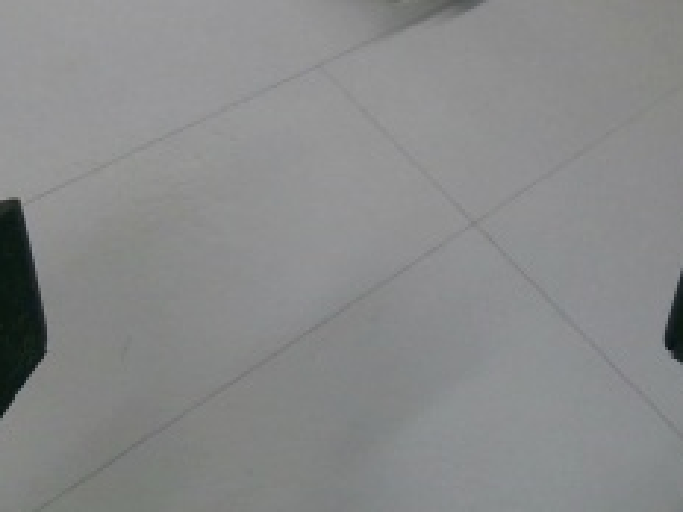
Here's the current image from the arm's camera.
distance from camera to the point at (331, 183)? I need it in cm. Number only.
22.9

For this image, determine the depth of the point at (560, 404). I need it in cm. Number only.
19.6

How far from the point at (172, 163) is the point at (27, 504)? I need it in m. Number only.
0.119

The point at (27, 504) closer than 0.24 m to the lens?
Yes

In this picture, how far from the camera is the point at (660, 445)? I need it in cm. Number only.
19.3

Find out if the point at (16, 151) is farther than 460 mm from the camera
No

